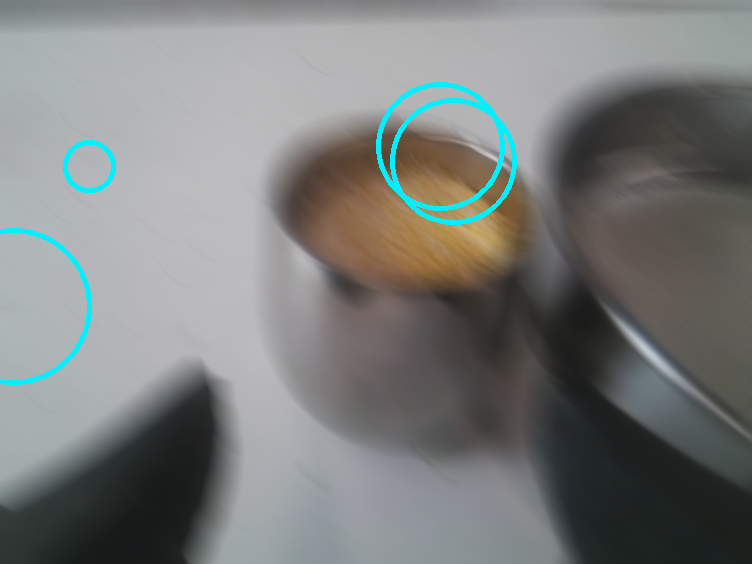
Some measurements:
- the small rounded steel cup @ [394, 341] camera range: 14 cm
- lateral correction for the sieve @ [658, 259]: Right
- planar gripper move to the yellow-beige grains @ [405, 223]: Right 1 cm, up 2 cm
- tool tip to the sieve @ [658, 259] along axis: 11 cm
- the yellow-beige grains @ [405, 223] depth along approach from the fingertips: 7 cm
